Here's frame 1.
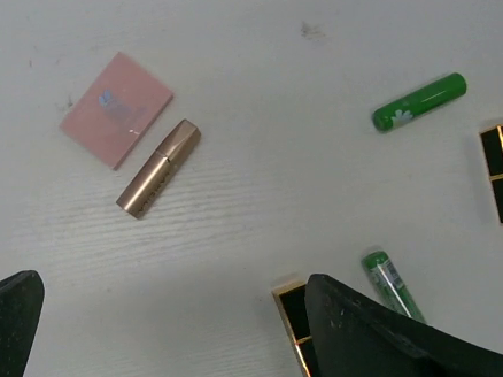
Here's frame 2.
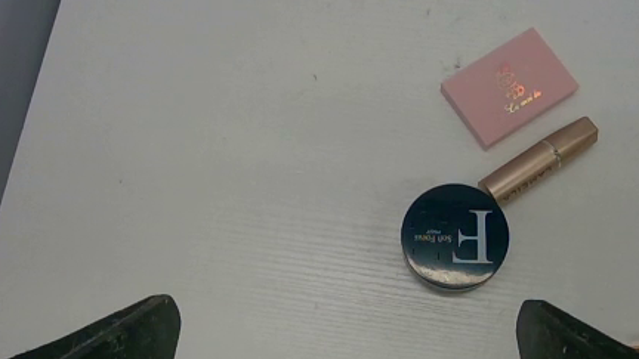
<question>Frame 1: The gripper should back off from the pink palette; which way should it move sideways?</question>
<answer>right</answer>
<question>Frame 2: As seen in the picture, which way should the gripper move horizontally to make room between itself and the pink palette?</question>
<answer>left</answer>
